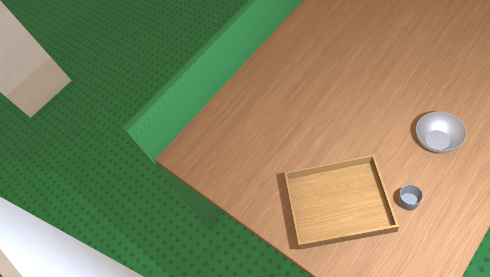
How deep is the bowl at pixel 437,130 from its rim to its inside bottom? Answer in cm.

4.7

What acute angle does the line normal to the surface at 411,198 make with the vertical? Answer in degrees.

0

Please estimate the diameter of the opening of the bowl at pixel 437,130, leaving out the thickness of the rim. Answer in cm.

11.7

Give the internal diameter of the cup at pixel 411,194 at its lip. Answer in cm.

5.0

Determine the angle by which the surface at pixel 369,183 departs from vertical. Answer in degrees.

90

